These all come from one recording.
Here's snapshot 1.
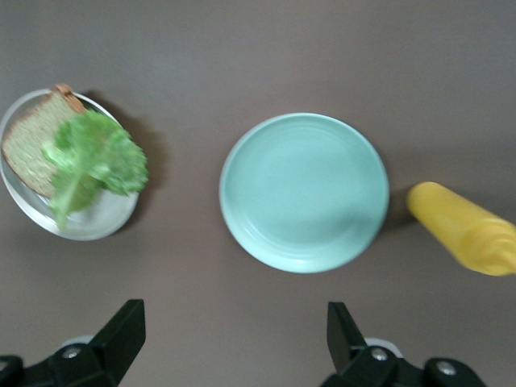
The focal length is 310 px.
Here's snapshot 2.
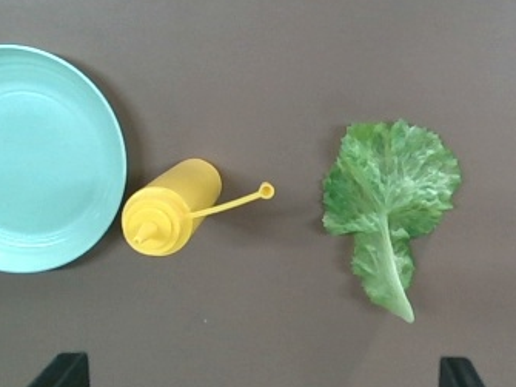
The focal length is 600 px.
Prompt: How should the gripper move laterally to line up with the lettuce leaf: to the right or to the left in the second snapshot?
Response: right

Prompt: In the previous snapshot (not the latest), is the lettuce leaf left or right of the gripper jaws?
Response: left

